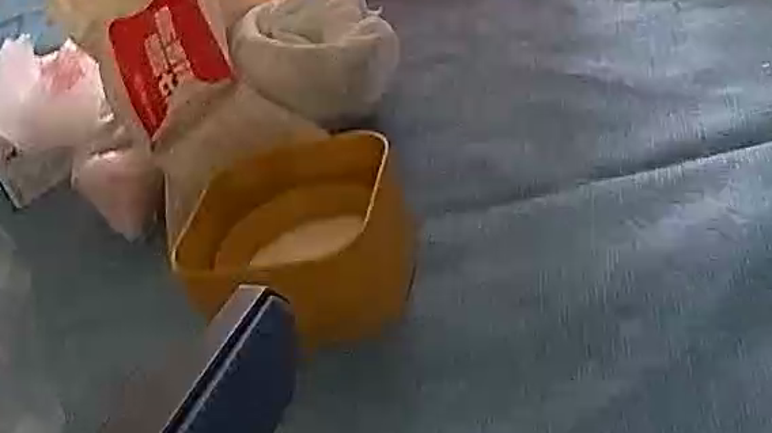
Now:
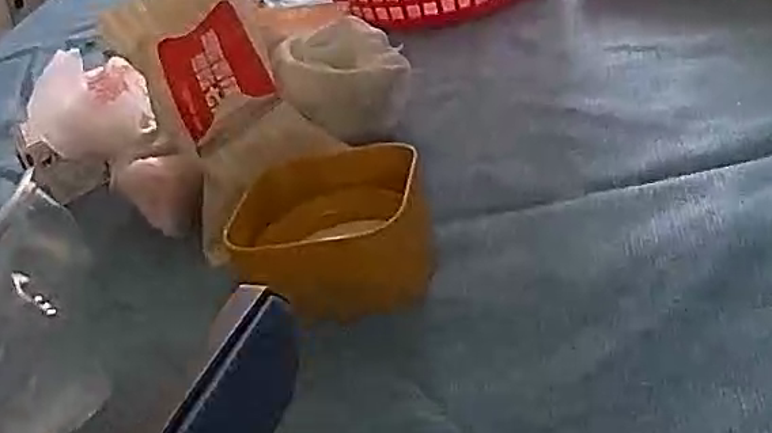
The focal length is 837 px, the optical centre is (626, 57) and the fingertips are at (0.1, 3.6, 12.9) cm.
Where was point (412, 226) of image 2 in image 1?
[385, 234]
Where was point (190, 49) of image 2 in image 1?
[143, 30]
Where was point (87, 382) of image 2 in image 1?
[41, 416]
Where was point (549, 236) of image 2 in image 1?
[548, 239]
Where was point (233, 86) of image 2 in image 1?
[187, 71]
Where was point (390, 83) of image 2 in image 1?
[365, 57]
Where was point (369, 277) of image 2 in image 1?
[340, 293]
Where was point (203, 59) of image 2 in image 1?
[156, 41]
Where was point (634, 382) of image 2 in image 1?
out of view
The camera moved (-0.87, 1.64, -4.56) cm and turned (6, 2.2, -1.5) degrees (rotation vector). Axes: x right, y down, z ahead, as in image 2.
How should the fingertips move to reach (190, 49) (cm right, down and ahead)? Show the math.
In image 1: (143, 30)
Lens distortion: too large to triangulate
Estimated depth ≈ 30.7 cm
Right of the camera ≈ -17.7 cm
Down from the camera ≈ -0.3 cm
Offset = (right, down, depth) − fingertips = (-17.7, -0.3, 30.7) − (0.1, 3.6, 12.9) = (-17.8, -3.9, 17.8) cm
Between the fingers? no
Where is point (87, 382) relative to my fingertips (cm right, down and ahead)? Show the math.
In image 1: (41, 416)
Lens distortion: too large to triangulate
Estimated depth ≈ 21.8 cm
Right of the camera ≈ -17.7 cm
Down from the camera ≈ 10.7 cm
Offset = (right, down, depth) − fingertips = (-17.7, 10.7, 21.8) − (0.1, 3.6, 12.9) = (-17.8, 7.1, 8.9) cm
Between the fingers? no
